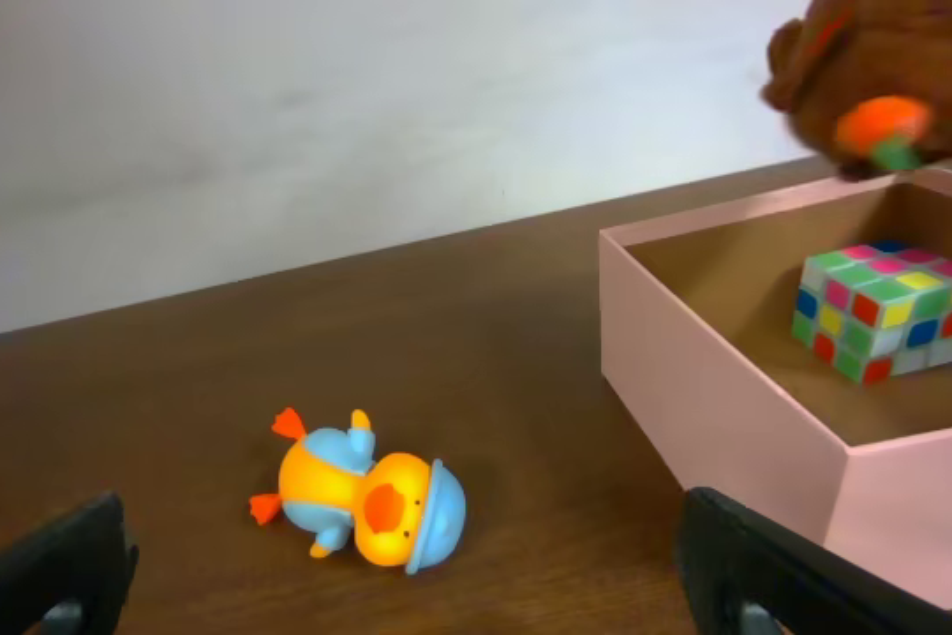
**Which way should the end effector shift to line up with the plush at pixel 864,80, left or right?**
right

**Current distance from fingertips to the box at pixel 725,381?**
19.0 centimetres

**Find the depth of the plush at pixel 864,80.**
19.9 centimetres

**you need to point at the plush at pixel 864,80 - up or down in your camera picture?**
up

